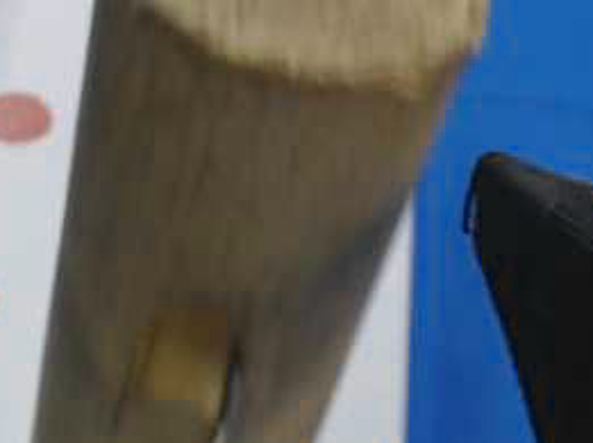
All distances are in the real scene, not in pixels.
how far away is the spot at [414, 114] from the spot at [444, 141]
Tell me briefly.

Best guess: 28.6 centimetres.

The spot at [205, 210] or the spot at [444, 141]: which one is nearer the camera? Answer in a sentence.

It's the spot at [205, 210].

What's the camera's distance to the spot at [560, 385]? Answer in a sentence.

That's 14.2 centimetres.

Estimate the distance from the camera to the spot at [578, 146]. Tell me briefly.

Looks like 43.8 centimetres.

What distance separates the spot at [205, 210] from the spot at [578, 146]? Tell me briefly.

About 30.0 centimetres apart.

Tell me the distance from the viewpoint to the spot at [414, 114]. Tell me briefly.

Roughly 14.8 centimetres from the viewpoint.

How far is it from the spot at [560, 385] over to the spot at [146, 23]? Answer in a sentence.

I'd say 5.3 centimetres.

